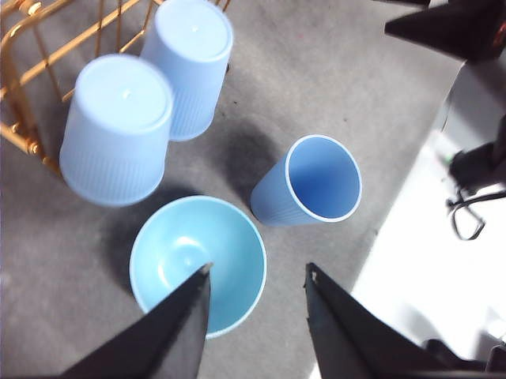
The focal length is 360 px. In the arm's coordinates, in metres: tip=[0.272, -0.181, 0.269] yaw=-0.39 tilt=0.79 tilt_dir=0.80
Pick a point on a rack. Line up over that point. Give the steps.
Rack: pixel (32, 88)
Going straight down, the gripper lands at: (168, 310)
Error right in the image ≈ -0.148 m
Error up in the image ≈ 0.201 m
Image right, in the arm's axes = (cos(yaw), sin(yaw)) = (cos(-0.39), sin(-0.39)) = (0.925, -0.380)
Image up, in the arm's axes = (-sin(yaw), cos(yaw)) = (0.380, 0.925)
Move = error right · image right + error up · image up = -0.148 · (0.925, -0.380) + 0.201 · (0.380, 0.925) = (-0.061, 0.242) m
Target = tip + move = (0.272, -0.181) + (-0.061, 0.242) = (0.211, 0.061) m
Length of the move = √((-0.061)² + 0.242²) = 0.250 m
Lined up to begin with (within 0.02 m)? 0.250 ≥ 0.02, so no
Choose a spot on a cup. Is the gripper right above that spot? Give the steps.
Cup: pixel (310, 184)
Going straight down, the gripper lands at: (168, 310)
Error right in the image ≈ 0.136 m
Error up in the image ≈ 0.130 m
Image right, in the arm's axes = (cos(yaw), sin(yaw)) = (cos(-0.39), sin(-0.39)) = (0.925, -0.380)
Image up, in the arm's axes = (-sin(yaw), cos(yaw)) = (0.380, 0.925)
Move = error right · image right + error up · image up = 0.136 · (0.925, -0.380) + 0.130 · (0.380, 0.925) = (0.175, 0.069) m
Target = tip + move = (0.272, -0.181) + (0.175, 0.069) = (0.447, -0.112) m
Length of the move = √(0.175² + 0.069²) = 0.188 m
Lined up (within 0.02 m)? 0.188 ≥ 0.02, so no
